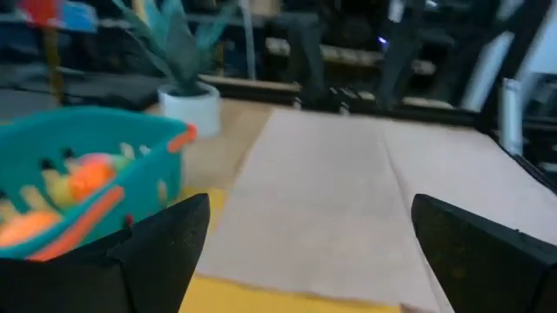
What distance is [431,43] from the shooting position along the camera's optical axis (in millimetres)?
270

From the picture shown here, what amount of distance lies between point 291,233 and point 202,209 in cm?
23.0

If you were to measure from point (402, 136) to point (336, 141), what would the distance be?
5.86 inches

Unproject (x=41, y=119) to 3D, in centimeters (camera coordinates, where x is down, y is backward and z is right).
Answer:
(-4.3, -30.1, -25.9)

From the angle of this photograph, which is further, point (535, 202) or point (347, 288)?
point (535, 202)

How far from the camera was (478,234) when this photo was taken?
0.073 meters

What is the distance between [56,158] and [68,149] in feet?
0.069

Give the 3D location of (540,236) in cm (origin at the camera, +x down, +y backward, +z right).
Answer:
(9.4, -34.2, 31.8)

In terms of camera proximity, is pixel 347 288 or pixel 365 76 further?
pixel 365 76

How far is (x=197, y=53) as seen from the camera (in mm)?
428

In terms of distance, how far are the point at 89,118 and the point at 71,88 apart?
3.396 m

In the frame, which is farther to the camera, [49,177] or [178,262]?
[49,177]

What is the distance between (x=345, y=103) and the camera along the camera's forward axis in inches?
25.45

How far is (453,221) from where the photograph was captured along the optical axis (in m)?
0.081

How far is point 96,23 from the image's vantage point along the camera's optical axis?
176.0 centimetres

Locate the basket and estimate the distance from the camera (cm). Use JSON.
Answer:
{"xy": [70, 196], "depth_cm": 28.8}

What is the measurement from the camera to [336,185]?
1.328 ft

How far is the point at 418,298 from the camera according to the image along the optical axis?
25.5 cm
